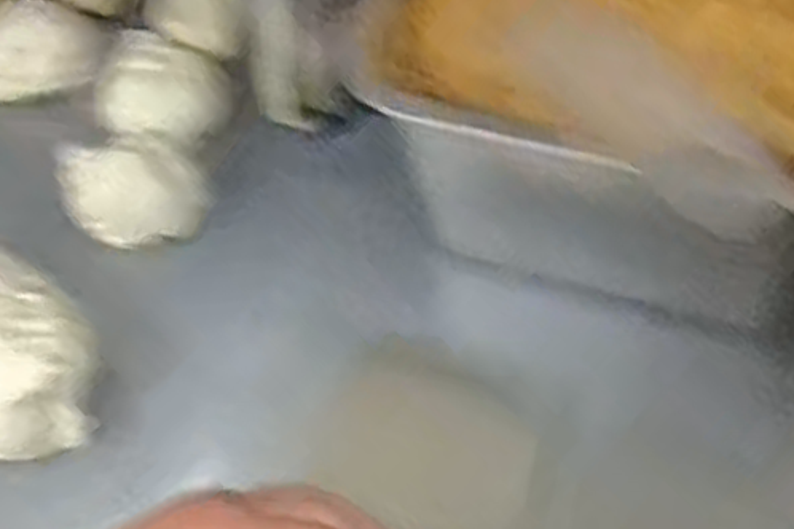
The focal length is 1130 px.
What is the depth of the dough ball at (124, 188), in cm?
64.5
